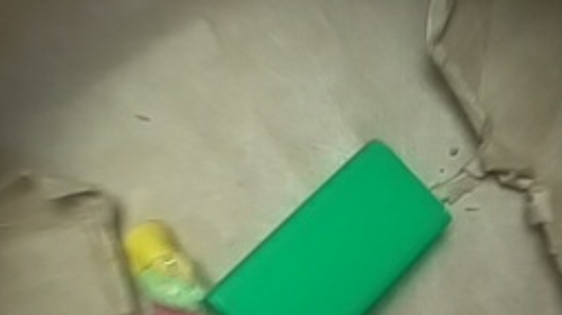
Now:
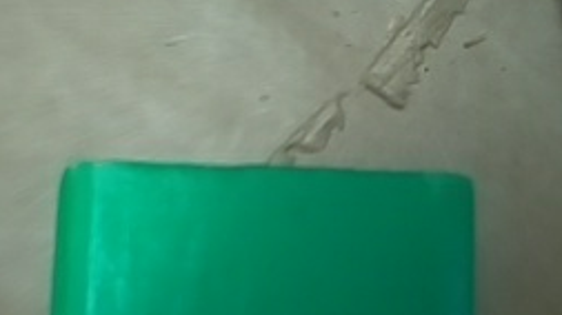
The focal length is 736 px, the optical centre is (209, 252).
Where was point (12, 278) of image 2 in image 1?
[182, 232]
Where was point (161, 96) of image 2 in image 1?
[298, 172]
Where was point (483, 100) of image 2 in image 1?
[464, 240]
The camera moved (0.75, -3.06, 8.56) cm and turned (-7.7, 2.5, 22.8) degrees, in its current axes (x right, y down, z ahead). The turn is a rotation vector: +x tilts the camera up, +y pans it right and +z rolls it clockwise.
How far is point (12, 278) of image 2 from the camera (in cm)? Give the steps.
Same point in image 1: (182, 232)
Lens distortion: small
With the camera's turn undone = (182, 232) rotated by (7.7, -2.5, -22.8) degrees = (125, 153)
Shift in y = 153 - 278 = -125 px
Pixels from centre = 153 - 252 = -99 px
Depth = (focal length * move down - pixels from centre * move ahead) / shift = (736 * (-3.06) - (-99) * 8.56) / (-125) = (-2252.16 - (-847.44)) / (-125) = -1404.72 / (-125) = 11.2 cm
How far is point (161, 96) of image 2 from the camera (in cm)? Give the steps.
Same point in image 1: (298, 172)
Lens distortion: small
With the camera's turn undone = (298, 172) rotated by (7.7, -2.5, -22.8) degrees = (210, 50)
Shift in x = 210 - 161 = 49 px
Pixels from centre = 210 - 209 = 1 px
Depth = (focal length * move right - pixels from centre * move ahead) / shift = (736 * 0.75 - 1 * 8.56) / 49 = (552 - 8.56) / 49 = 543.44 / 49 = 11.1 cm
